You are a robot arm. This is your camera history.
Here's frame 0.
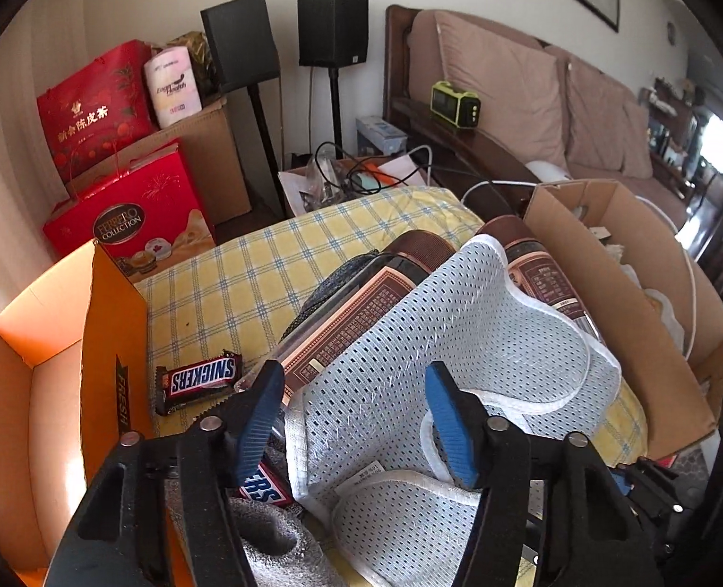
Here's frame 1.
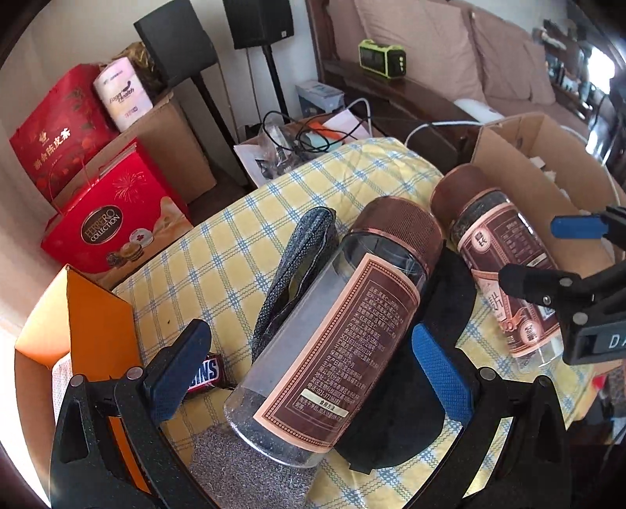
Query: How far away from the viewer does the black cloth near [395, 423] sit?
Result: 0.123 metres
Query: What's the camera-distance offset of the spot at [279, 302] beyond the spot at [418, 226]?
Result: 0.034 metres
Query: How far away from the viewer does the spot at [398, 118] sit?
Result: 0.467 metres
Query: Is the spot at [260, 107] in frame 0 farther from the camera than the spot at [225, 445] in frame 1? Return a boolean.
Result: true
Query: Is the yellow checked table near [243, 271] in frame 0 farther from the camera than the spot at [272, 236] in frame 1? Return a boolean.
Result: true
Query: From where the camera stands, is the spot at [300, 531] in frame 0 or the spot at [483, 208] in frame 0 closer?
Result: the spot at [300, 531] in frame 0
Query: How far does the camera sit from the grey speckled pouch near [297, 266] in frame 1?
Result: 0.178 metres
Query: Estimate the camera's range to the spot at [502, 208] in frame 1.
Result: 0.131 metres
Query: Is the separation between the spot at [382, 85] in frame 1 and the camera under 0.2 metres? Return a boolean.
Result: false
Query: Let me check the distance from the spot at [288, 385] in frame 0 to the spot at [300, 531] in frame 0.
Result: 0.068 metres
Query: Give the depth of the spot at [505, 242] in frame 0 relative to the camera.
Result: 0.211 metres
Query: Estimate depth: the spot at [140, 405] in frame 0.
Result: 0.159 metres
